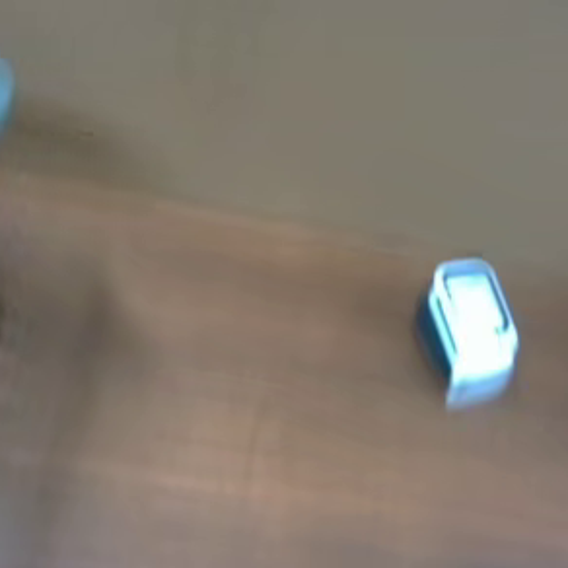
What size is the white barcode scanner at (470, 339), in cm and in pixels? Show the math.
Physical size ≈ 16.7 cm
Opposite edges: (442, 263), (492, 398)
Apparent size = √((492 - 442)² + (398 - 263)²) = 144 px
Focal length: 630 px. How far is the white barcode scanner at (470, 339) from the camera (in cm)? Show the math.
Depth = focal length · physical size / apparent size = 630 · 16.7 / 144 = 73.1 cm
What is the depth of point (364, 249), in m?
0.877
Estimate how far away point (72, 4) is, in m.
0.657
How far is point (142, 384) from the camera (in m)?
0.656
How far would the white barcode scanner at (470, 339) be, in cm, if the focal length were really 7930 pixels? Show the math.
Depth = focal length · physical size / apparent size = 7930 · 16.7 / 144 = 919.7 cm
